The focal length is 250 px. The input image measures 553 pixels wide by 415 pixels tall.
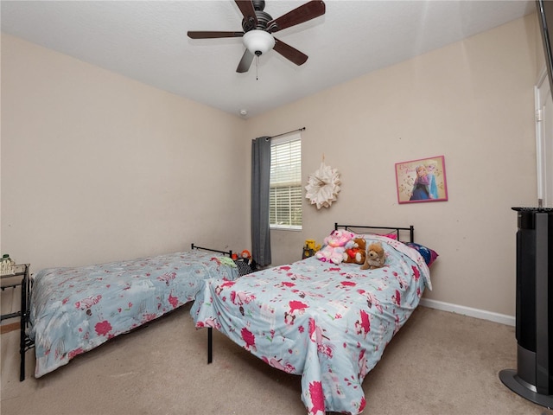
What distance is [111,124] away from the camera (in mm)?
3014

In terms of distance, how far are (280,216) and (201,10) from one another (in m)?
2.87

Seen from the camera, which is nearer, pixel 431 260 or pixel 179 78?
pixel 431 260

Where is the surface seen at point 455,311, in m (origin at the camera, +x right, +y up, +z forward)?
(1.85, -1.07, 2.60)

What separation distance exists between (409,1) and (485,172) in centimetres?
166

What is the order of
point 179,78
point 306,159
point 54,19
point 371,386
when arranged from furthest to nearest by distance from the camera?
point 306,159
point 179,78
point 54,19
point 371,386

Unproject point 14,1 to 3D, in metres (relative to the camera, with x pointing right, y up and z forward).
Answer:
(-2.10, 1.65, 2.02)

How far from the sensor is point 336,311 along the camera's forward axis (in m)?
1.34

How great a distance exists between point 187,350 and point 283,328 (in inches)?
43.8

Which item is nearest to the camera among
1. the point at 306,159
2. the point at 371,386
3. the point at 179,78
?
the point at 371,386

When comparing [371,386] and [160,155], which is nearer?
[371,386]

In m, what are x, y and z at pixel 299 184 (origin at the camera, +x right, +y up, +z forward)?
(0.36, 0.36, 3.93)

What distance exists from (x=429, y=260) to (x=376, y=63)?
2285 mm

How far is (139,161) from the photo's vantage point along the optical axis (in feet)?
10.7

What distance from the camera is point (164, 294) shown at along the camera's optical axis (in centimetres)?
233

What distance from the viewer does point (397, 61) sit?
2918 mm

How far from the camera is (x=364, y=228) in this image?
3.21m

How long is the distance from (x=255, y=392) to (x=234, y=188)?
3.27m

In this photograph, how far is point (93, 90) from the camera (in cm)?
288

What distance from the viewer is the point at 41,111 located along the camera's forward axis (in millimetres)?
2549

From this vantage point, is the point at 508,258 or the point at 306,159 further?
the point at 306,159

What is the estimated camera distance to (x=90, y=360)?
190 centimetres

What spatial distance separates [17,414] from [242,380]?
1.24m
